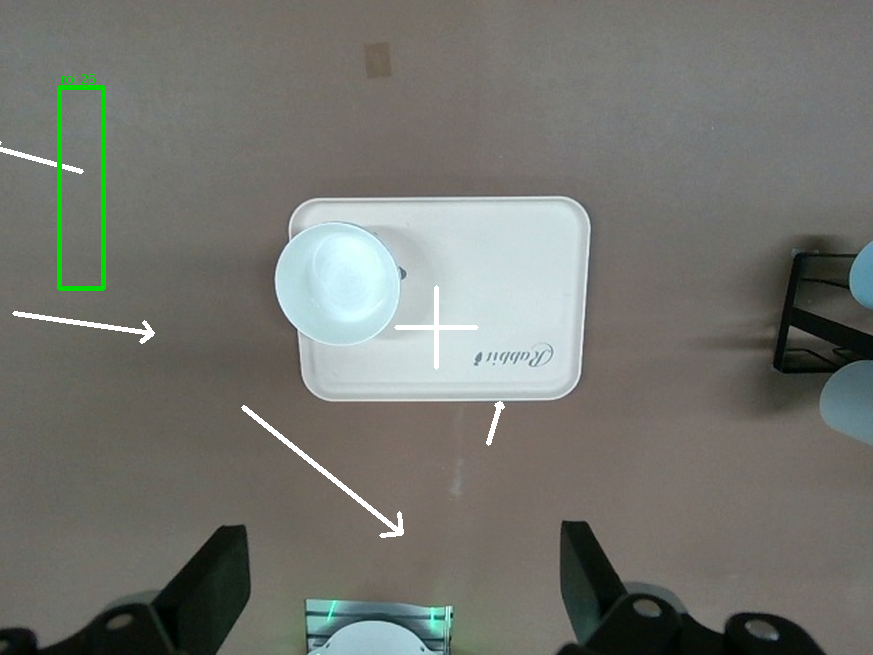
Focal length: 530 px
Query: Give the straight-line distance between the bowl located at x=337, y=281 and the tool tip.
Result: 40.9 cm
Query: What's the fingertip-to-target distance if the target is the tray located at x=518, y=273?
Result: 42.3 cm
